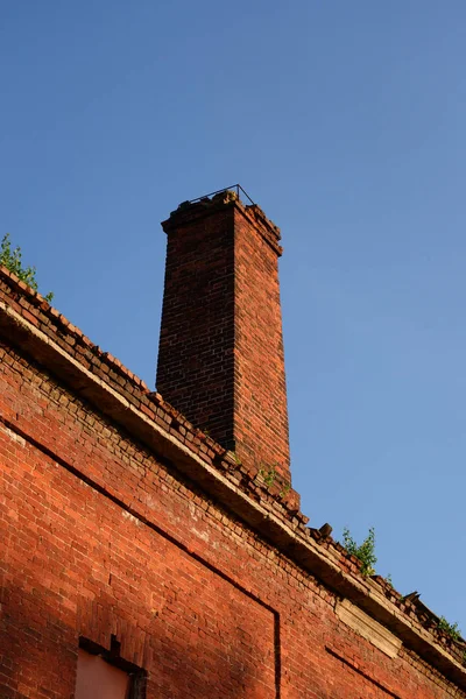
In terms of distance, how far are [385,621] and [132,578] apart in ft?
13.6

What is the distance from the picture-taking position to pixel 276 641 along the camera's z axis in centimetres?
996

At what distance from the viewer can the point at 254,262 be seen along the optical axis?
14.7m

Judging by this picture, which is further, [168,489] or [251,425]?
[251,425]

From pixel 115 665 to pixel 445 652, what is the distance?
540 cm

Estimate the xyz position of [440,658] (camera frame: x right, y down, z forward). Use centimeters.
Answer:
(245, 364, 1227)

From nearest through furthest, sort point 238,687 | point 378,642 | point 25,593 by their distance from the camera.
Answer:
point 25,593
point 238,687
point 378,642

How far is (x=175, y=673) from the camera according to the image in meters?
8.62

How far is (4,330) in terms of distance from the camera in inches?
320

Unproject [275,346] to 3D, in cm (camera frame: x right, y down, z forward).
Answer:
(58, -4, 1416)

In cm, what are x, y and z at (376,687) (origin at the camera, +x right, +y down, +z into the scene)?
(155, 365, 1123)

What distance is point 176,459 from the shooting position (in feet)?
30.8

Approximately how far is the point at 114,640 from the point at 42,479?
139 centimetres

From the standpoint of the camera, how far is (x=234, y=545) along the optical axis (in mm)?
9891

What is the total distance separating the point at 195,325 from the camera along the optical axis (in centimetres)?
1365

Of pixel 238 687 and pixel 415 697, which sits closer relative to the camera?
pixel 238 687

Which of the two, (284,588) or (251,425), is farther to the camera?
(251,425)

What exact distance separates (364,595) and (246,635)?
2033 mm

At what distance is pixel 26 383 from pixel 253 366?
5.38 meters

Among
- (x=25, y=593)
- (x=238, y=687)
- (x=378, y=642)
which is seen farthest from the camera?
(x=378, y=642)

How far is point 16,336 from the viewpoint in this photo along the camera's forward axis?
322 inches

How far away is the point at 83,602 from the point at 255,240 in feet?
26.5

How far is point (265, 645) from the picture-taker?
9.79m
